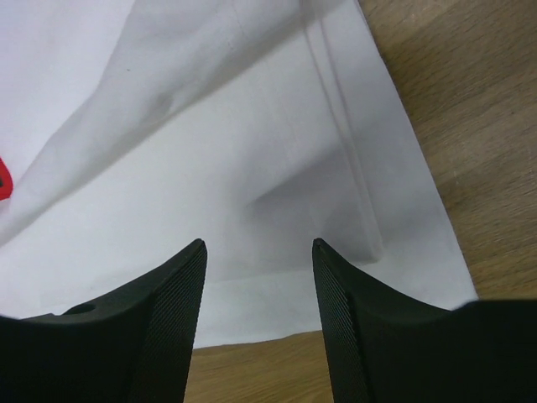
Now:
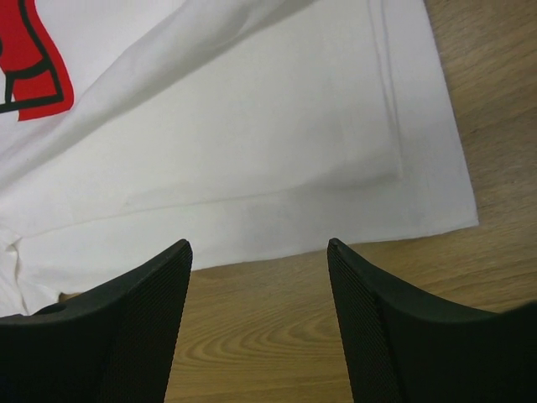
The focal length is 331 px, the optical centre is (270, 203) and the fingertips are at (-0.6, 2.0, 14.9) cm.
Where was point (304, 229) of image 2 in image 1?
[281, 313]
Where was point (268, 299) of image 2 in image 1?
[257, 375]
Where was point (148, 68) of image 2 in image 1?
[72, 160]
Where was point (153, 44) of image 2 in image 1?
[71, 137]
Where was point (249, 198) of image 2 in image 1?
[220, 283]
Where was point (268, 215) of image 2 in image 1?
[241, 299]
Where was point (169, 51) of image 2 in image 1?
[90, 144]
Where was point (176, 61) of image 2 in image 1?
[104, 150]
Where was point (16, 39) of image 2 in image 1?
out of view
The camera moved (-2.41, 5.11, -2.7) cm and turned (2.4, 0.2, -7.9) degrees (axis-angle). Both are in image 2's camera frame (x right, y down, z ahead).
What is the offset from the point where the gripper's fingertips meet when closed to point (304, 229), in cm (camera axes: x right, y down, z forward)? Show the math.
Match in image 1: (281, 313)
Lens distortion: small
Corrected for the turn = (281, 313) rotated by (-2.4, -0.2, 7.9) degrees = (264, 329)
Disparity in y = 329 − 229 = 100 px
Pixels from centre = 329 − 203 = 126 px
Depth = (focal length × move down − pixels from centre × move ahead) / disparity = (331 × 5.11 − 126 × (-2.7)) / 100 = (1691.41 − (-340.2)) / 100 = 2031.61 / 100 = 20.3 cm
Right of the camera = (x − centre x) × depth / focal length = (304 − 270) × 20.3 / 331 = 2.1 cm
Down from the camera = (y − centre y) × depth / focal length = (229 − 203) × 20.3 / 331 = 1.6 cm
From the fingertips = (right, down, depth) − fingertips = (2.1, 1.6, 20.3) − (-0.6, 2.0, 14.9) = (2.7, -0.4, 5.4) cm
Between the fingers? no
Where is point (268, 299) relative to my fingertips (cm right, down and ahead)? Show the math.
Match in image 1: (257, 375)
Lens distortion: small
Corrected for the turn = (257, 375) rotated by (-2.4, -0.2, 7.9) degrees = (230, 389)
Disparity in y = 389 − 299 = 90 px
Pixels from centre = 389 − 203 = 186 px
Depth = (focal length × move down − pixels from centre × move ahead) / disparity = (331 × 5.11 − 186 × (-2.7)) / 90 = (1691.41 − (-502.2)) / 90 = 2193.61 / 90 = 24.4 cm
Right of the camera = (x − centre x) × depth / focal length = (268 − 270) × 24.4 / 331 = -0.1 cm
Down from the camera = (y − centre y) × depth / focal length = (299 − 203) × 24.4 / 331 = 7.1 cm
From the fingertips = (right, down, depth) − fingertips = (-0.1, 7.1, 24.4) − (-0.6, 2.0, 14.9) = (0.5, 5.1, 9.5) cm
Between the fingers? no
